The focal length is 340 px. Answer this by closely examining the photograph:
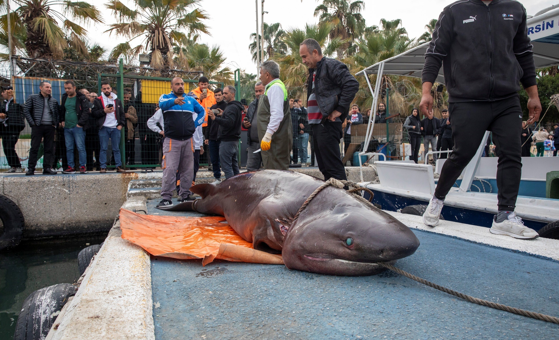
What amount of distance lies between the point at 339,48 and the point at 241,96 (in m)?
17.5

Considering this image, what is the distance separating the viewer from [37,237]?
6.61 metres

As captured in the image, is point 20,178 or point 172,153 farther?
point 20,178

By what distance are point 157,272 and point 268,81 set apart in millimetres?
3388

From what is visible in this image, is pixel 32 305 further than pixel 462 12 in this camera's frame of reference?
No

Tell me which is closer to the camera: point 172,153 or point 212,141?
point 172,153

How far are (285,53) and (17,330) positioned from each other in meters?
39.1

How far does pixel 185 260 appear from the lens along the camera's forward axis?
2494mm

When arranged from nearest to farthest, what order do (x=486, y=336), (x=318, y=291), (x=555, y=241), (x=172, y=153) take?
(x=486, y=336) → (x=318, y=291) → (x=555, y=241) → (x=172, y=153)

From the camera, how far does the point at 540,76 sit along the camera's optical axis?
12273mm

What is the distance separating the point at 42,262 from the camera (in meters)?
5.55

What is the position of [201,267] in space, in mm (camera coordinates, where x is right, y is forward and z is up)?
(-534, 2336, -667)

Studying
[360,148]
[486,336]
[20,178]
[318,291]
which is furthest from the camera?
[360,148]

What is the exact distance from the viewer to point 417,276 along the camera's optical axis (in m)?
2.03

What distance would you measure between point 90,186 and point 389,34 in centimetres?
1860

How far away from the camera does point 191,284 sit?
2020 mm

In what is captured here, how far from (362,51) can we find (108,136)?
17029mm

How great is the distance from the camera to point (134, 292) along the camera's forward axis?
1.75 metres

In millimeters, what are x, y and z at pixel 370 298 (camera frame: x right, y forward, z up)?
(467, 1758, -659)

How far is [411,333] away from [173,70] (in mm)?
9797

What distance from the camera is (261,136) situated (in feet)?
16.7

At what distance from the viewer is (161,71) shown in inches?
452

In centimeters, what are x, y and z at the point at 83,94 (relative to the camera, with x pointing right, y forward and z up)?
(-442, 773, 169)
